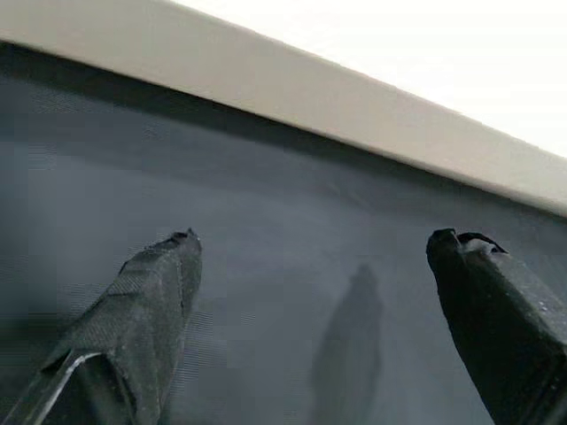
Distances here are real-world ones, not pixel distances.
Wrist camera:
Q: What's the as-the-crow-flies distance from the spot at column 488, row 316 to the spot at column 115, row 318?
A: 7.0 cm
Q: What's the as-the-crow-flies distance from the spot at column 378, row 146 to the spot at column 151, row 274?
A: 10.2 cm
Q: What's the as-the-crow-flies distance from the spot at column 292, row 379 to the spot at column 144, row 273?
A: 6.8 cm
Q: Which of the spot at column 488, row 316 and the spot at column 292, row 379 is at the front, depth-wise?
A: the spot at column 488, row 316
Q: How far from the camera would you say the spot at column 539, row 374 is?
A: 6.0 cm
Q: Checking: how far is the spot at column 378, row 146 from my camera right now?
A: 14.3 cm
Q: From this vantage point, how far off is the spot at column 115, row 318?
A: 6.2 cm
Q: Tell me the distance from the camera to the spot at column 144, row 273.
A: 7.3 cm
